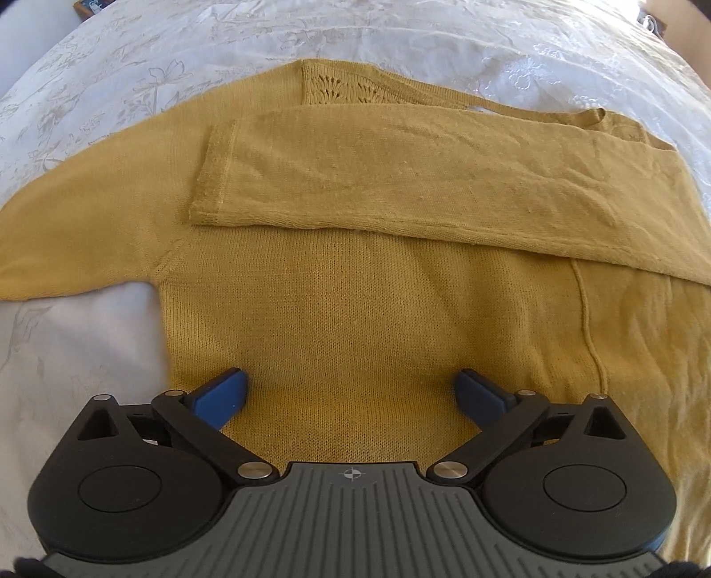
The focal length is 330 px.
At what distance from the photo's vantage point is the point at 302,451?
0.11 m

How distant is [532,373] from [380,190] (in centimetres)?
10.9

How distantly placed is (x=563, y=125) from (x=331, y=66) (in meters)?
0.17

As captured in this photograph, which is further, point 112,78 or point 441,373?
point 112,78

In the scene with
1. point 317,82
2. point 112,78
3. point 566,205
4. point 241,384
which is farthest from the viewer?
point 112,78

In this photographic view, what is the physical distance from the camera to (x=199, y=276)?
0.14 metres

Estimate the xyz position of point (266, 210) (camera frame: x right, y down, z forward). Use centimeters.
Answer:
(-4.1, -4.1, 15.0)

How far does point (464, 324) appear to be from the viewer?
0.425ft

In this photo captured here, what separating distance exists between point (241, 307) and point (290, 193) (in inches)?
2.42

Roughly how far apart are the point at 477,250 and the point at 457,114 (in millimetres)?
101

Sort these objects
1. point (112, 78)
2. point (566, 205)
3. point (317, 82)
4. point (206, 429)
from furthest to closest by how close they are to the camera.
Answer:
1. point (112, 78)
2. point (317, 82)
3. point (566, 205)
4. point (206, 429)

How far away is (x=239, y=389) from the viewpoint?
0.12 metres

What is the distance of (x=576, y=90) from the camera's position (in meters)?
0.20

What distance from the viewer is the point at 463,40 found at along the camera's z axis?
0.743 feet

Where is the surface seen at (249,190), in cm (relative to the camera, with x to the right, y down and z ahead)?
(-5.2, -5.4, 15.6)

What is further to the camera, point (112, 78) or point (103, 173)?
point (112, 78)

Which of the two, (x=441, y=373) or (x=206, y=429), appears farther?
(x=441, y=373)

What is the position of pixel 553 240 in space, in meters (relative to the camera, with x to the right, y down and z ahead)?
(0.101, -0.029, 0.142)

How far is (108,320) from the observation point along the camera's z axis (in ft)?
0.43

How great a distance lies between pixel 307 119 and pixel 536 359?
6.91 inches

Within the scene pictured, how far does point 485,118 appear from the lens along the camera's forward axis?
0.585 feet

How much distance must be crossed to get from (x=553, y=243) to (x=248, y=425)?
16.2 centimetres

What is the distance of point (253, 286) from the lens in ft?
0.45
